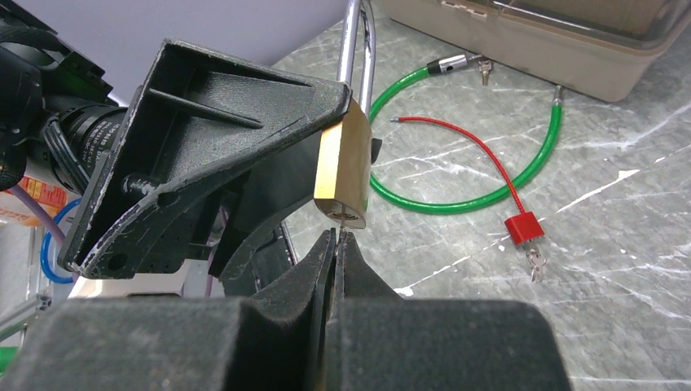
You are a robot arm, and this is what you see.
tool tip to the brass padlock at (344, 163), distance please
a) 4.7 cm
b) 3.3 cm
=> b)
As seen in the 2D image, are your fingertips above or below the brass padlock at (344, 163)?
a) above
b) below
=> b)
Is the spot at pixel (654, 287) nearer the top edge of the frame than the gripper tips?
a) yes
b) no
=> b)
